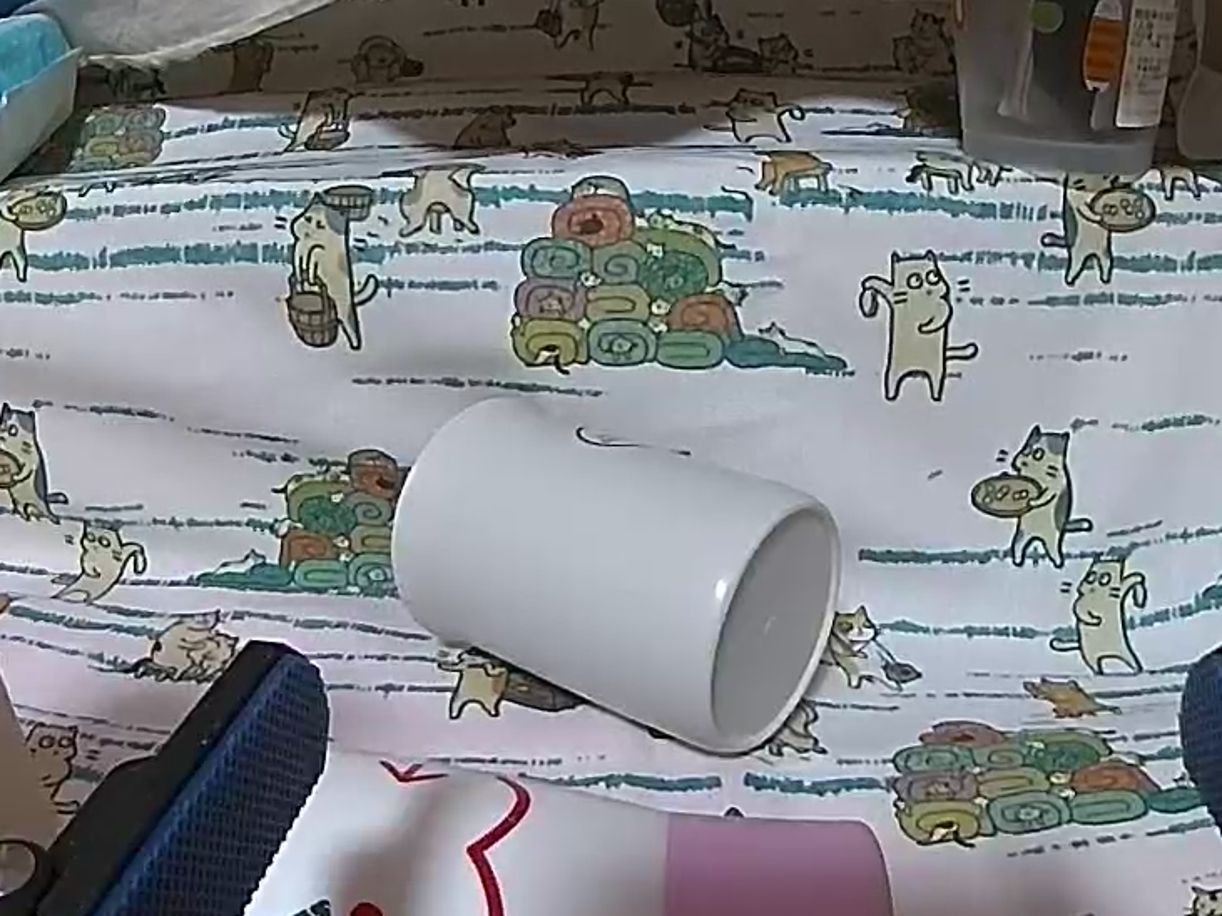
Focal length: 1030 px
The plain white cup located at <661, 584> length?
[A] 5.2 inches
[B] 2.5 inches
A
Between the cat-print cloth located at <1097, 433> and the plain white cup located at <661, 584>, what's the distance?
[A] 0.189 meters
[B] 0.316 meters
A
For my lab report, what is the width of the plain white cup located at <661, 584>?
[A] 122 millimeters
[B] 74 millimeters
B
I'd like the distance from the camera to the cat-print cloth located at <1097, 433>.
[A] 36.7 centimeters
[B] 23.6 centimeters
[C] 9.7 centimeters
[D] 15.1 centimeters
A
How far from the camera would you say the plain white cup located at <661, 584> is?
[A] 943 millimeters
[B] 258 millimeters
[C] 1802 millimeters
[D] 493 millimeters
B
